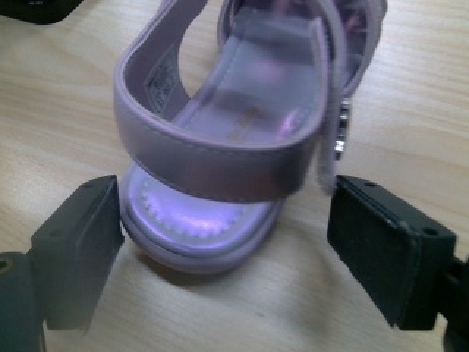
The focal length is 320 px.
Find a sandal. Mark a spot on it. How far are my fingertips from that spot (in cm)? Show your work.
Where the fingertips would meet: at (221, 194), depth: about 11.2 cm
Sandal: at (220, 144), depth: about 6.2 cm
Forward = object depth - fingertip depth = 6.2 - 11.2 = -5.0 cm
Right of the fingertips: about -0.4 cm
Down from the fingertips: about -1.3 cm
Total distance = sqrt(forward^2 + right^2 + down^2) = sqrt((-5.0)^2 + (-0.4)^2 + (-1.3)^2) = 5.2 cm
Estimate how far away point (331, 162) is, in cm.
8.2
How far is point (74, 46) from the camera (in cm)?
17.3
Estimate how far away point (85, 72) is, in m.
0.162
